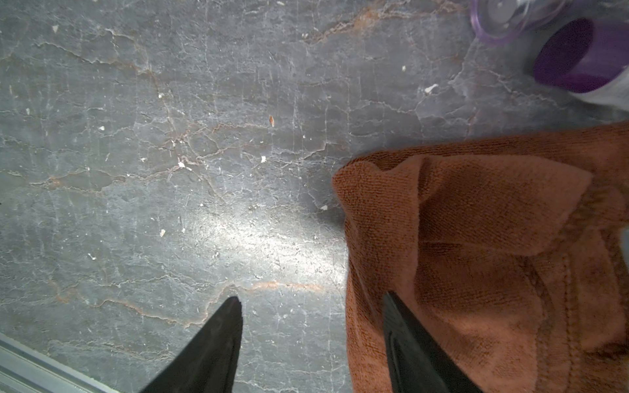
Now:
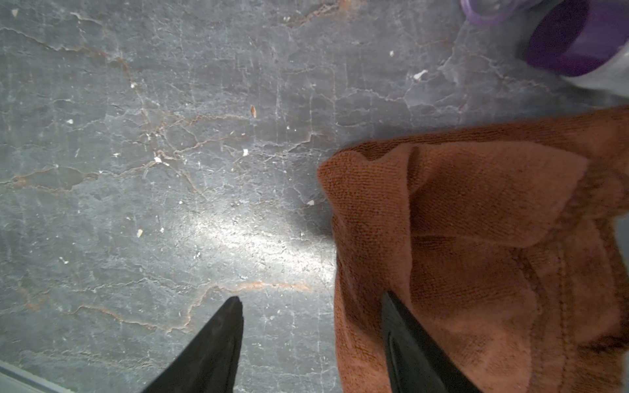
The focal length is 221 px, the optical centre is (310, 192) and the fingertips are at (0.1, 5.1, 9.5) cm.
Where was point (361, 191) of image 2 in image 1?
[374, 199]
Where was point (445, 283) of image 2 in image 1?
[453, 287]
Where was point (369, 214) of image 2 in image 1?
[381, 221]
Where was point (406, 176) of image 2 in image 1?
[416, 186]
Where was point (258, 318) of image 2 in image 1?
[272, 316]
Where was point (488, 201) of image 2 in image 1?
[495, 212]
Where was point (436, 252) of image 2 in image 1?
[445, 257]
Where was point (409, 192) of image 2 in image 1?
[420, 201]
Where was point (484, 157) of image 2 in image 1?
[491, 170]
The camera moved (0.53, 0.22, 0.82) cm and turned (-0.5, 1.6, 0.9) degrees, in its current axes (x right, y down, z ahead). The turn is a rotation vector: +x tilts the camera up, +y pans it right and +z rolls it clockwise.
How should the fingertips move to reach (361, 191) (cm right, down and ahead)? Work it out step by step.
Same point in image 1: (374, 199)
Lens distortion: small
Corrected for the turn = (374, 199) rotated by (0.5, -1.6, -0.9) degrees = (367, 196)
Shift in x = 367 - 361 = 6 px, too small to triangulate
Estimated depth ≈ 10.1 cm
Right of the camera = (x - centre x) × depth / focal length = (361 - 310) × 10.1 / 221 = 2.3 cm
Down from the camera = (y - centre y) × depth / focal length = (191 - 192) × 10.1 / 221 = 0.0 cm
From the fingertips = (right, down, depth) - fingertips = (2.3, 0.0, 10.1) - (0.1, 5.1, 9.5) = (2.2, -5.1, 0.6) cm
If I closed now, would that point be between the fingertips? no
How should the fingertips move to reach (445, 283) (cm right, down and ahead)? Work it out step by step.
Same point in image 1: (453, 287)
Lens distortion: small
Corrected for the turn = (453, 287) rotated by (0.5, -1.6, -0.9) degrees = (445, 281)
Shift in y = 281 - 283 = -2 px, too small to triangulate
Estimated depth ≈ 11.1 cm
Right of the camera ≈ 6.8 cm
Down from the camera ≈ 4.3 cm
From the fingertips = (right, down, depth) - fingertips = (6.8, 4.3, 11.1) - (0.1, 5.1, 9.5) = (6.7, -0.8, 1.6) cm
If I closed now, would that point be between the fingertips? no
